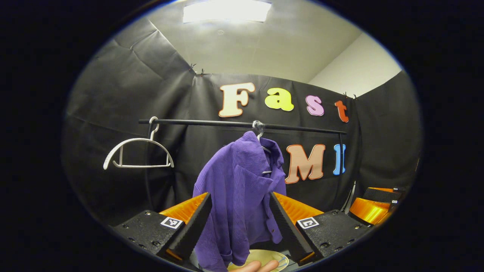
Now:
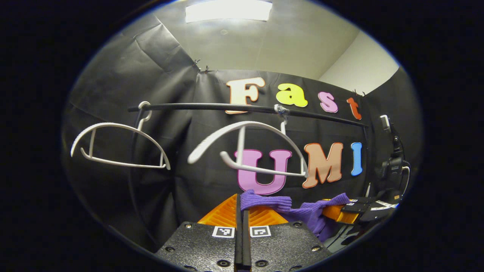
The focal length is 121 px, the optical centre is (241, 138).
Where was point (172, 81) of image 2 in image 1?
[171, 87]
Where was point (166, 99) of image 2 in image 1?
[167, 106]
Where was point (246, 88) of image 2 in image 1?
[238, 93]
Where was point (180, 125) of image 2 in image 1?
[180, 127]
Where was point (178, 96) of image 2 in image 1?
[177, 102]
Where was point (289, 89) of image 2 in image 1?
[277, 93]
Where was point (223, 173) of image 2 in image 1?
hidden
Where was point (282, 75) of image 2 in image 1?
[272, 79]
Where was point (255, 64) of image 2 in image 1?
[250, 64]
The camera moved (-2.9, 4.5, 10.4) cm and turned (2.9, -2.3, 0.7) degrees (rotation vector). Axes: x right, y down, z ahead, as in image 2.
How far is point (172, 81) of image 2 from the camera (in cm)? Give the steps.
Same point in image 1: (171, 87)
Lens distortion: too large to triangulate
Depth by eye: about 51.6 cm
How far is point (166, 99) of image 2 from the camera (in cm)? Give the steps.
Same point in image 1: (167, 106)
Lens distortion: too large to triangulate
Depth by eye: about 48.8 cm
